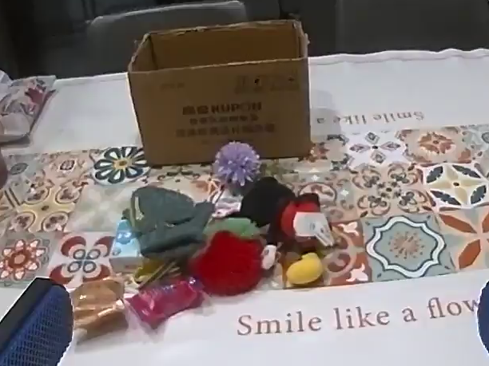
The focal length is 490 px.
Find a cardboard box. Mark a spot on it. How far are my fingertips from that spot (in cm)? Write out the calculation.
Where the fingertips would meet: at (277, 273), depth ~ 12.9 cm
Cardboard box: at (206, 87), depth ~ 62.0 cm
Ahead = object depth - fingertip depth = 62.0 - 12.9 = 49.1 cm
Right of the fingertips ~ -8.6 cm
Down from the fingertips ~ -10.1 cm
Total distance = sqrt(ahead**2 + right**2 + down**2) = sqrt(49.1**2 + (-8.6)**2 + (-10.1)**2) = 50.9 cm
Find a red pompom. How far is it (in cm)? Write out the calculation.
Location: (228, 266)
Edge pixels: (189, 263), (260, 263)
Apparent size = 260 - 189 = 71 px
True size ~ 7.2 cm
Distance from the camera = focal length * true size / apparent size = 490 * 7.2 / 71 = 49.7 cm
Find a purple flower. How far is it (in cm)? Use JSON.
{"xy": [236, 162], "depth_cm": 60.1}
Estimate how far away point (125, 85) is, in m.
0.937
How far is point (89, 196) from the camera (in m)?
0.643
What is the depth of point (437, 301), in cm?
45.4
